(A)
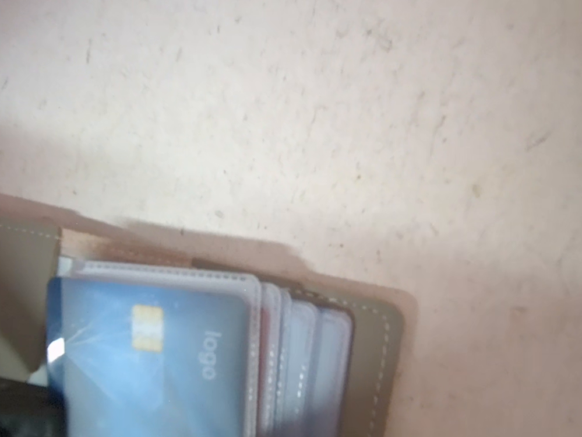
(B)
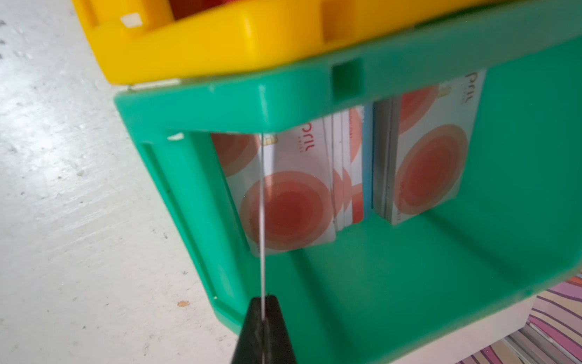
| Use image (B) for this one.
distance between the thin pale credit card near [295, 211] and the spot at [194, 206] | 0.064 m |
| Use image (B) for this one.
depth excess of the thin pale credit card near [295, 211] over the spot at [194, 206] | 0.050 m |
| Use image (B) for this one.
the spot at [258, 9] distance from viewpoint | 0.040 m |
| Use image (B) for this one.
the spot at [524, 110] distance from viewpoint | 0.124 m |
